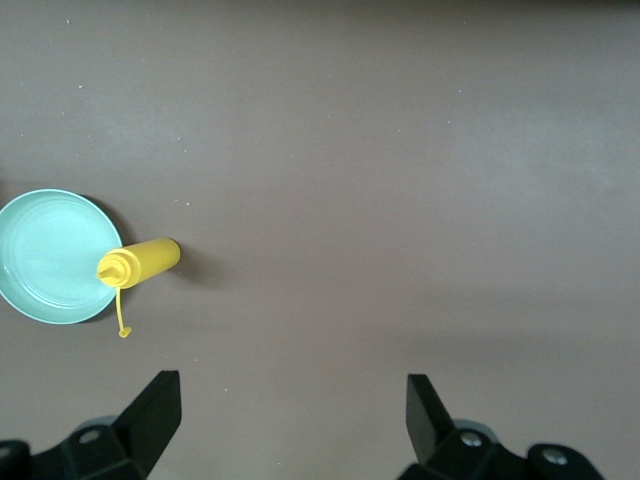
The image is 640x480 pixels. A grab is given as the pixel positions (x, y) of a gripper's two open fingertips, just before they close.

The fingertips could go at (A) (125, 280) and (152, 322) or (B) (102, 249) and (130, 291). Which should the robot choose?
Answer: B

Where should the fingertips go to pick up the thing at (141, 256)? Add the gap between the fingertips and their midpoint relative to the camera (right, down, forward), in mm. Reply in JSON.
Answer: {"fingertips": [[119, 245], [128, 300]], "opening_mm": 64, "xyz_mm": [-228, 36, 442]}

